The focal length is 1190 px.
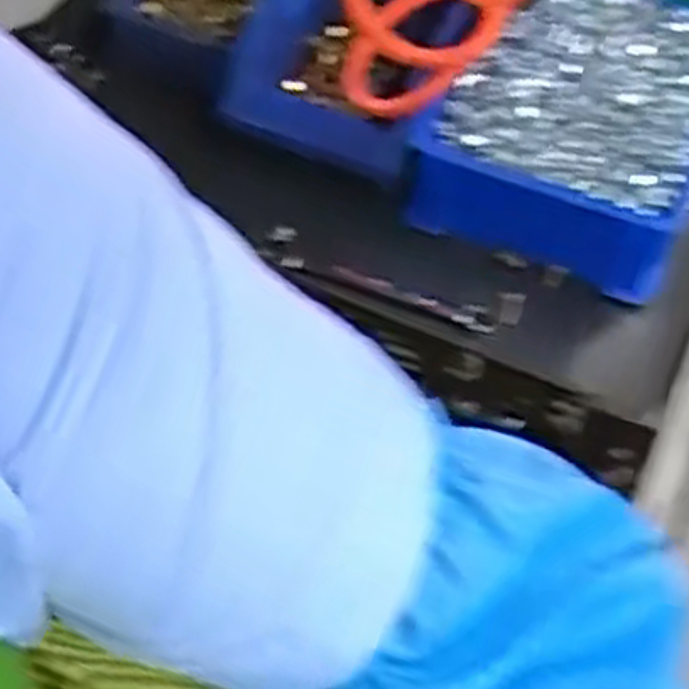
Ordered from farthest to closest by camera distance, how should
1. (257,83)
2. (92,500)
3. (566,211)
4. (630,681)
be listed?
(257,83), (566,211), (630,681), (92,500)

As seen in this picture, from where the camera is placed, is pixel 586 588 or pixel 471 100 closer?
pixel 586 588

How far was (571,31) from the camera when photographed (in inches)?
26.56

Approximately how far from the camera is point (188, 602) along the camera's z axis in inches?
10.17

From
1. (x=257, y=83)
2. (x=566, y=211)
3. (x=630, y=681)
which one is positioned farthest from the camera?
(x=257, y=83)

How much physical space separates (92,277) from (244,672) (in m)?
0.097

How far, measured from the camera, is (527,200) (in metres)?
0.630

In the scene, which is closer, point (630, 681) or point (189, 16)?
point (630, 681)

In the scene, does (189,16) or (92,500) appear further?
(189,16)

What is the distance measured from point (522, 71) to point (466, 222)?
0.087m

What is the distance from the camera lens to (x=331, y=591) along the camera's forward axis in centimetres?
26.7

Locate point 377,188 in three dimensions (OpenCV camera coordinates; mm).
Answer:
(19, -89, 676)

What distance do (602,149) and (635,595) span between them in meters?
0.374

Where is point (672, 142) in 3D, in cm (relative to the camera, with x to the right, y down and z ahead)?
(17.3, -10.6, 62.9)

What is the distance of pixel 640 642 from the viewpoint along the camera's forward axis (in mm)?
288

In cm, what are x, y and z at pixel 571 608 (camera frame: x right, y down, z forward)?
(5.4, 6.3, 28.5)

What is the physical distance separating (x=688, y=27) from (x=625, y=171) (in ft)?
0.453

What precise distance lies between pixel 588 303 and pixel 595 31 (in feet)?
0.513

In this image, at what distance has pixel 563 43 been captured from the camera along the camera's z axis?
669 millimetres

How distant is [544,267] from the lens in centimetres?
65.9

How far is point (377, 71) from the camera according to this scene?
1.905 ft

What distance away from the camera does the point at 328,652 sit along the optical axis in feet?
0.874

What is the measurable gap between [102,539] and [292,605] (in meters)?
0.045
